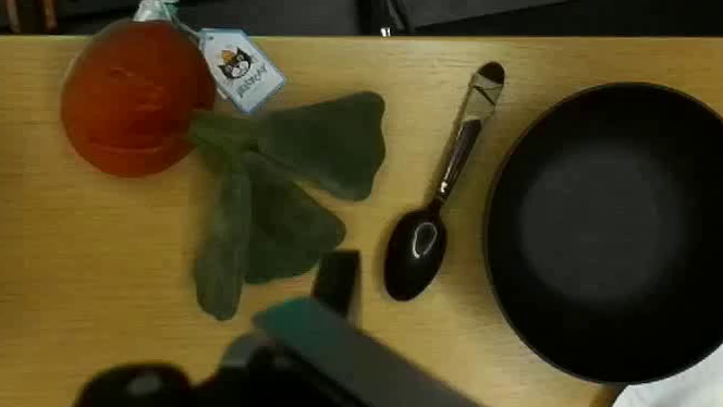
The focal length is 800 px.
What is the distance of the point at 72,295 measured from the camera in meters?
0.481

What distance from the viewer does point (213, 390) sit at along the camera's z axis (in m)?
0.116

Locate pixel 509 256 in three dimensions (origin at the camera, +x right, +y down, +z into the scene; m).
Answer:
(0.090, 0.032, 0.479)

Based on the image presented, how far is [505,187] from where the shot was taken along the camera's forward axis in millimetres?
464

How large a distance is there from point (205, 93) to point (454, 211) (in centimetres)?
16.4

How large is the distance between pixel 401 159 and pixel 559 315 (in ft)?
0.443

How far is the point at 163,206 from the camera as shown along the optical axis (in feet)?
1.577

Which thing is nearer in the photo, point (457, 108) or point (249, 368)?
point (249, 368)

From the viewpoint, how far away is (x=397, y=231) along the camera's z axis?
0.476 metres

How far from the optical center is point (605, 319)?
485mm

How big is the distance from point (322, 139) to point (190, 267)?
0.370 ft

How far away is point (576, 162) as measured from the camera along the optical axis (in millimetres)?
485

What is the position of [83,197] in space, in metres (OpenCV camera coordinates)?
(-0.159, -0.004, 0.476)

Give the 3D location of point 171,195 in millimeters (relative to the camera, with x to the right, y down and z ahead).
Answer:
(-110, -5, 480)

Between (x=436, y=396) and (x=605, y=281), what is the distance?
423 millimetres

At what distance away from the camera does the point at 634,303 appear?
1.602 ft

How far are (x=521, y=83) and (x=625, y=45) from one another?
7.3 cm

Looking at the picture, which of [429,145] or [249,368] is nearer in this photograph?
[249,368]

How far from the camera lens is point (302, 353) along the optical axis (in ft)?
0.365
